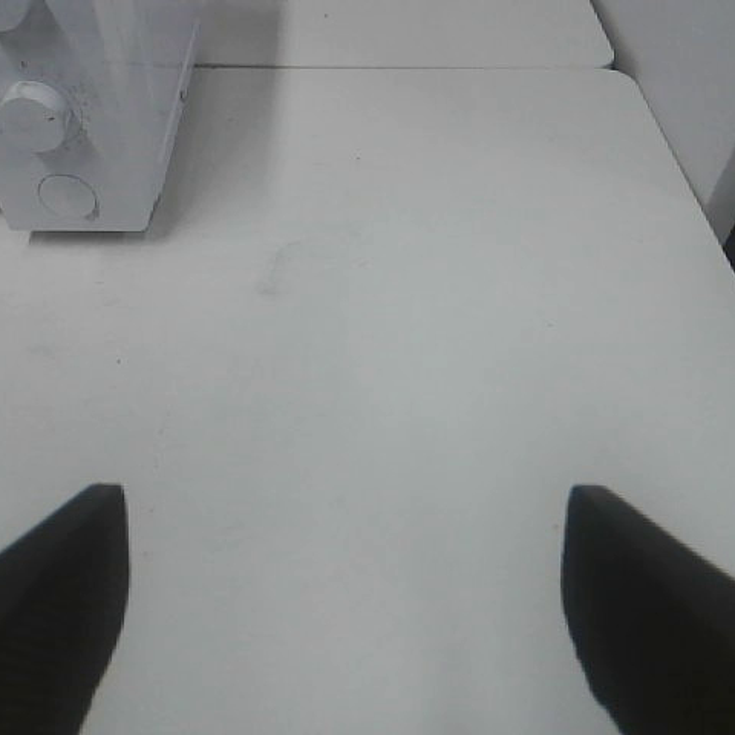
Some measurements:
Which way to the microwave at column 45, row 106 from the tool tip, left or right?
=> Left
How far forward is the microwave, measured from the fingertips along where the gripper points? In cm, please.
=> 35.1 centimetres
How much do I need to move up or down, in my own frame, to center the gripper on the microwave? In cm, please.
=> 3.9 centimetres up
